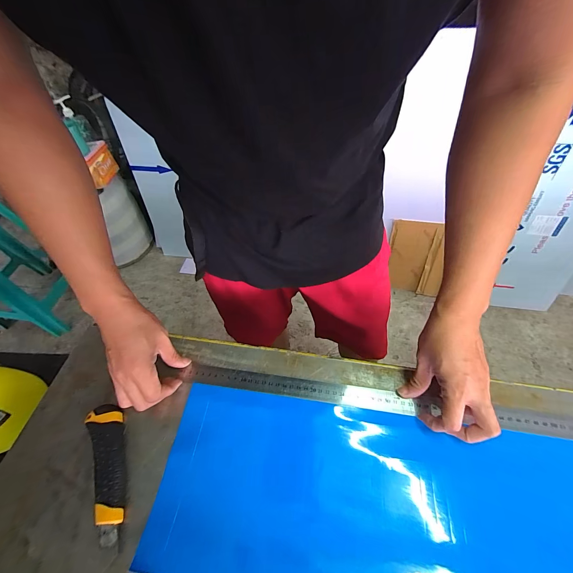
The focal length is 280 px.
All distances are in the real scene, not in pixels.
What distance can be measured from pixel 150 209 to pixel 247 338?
100.6 cm

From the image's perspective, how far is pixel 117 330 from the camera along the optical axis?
344mm

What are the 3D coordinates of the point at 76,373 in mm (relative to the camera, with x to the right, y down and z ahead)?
(-317, 132, 419)

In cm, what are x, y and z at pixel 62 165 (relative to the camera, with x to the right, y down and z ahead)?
(-24.3, -13.2, 30.2)

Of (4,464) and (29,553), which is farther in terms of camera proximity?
(4,464)

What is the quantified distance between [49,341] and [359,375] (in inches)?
62.77

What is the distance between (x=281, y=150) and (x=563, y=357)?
148.4 cm

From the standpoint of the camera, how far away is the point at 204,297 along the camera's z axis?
1.42 metres

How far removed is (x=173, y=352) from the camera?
1.304 feet

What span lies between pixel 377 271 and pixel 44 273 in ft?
6.12

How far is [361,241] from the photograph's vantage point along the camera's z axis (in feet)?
1.56

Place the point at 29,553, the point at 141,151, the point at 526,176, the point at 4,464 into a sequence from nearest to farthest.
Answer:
1. the point at 526,176
2. the point at 29,553
3. the point at 4,464
4. the point at 141,151

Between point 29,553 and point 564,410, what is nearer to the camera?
point 29,553

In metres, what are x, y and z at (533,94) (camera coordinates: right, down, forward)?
(0.212, -0.164, 0.238)

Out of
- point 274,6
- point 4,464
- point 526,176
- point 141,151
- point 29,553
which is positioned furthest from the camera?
point 141,151

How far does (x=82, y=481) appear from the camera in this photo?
34.1 centimetres

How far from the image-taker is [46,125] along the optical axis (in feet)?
0.93

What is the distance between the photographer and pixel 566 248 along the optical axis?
42.50 inches

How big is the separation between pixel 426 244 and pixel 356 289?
0.83 m

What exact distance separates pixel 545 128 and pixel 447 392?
27.4cm

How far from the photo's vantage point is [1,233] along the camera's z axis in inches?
53.51

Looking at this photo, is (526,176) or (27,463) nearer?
(526,176)

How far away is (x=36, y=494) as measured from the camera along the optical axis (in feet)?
1.09
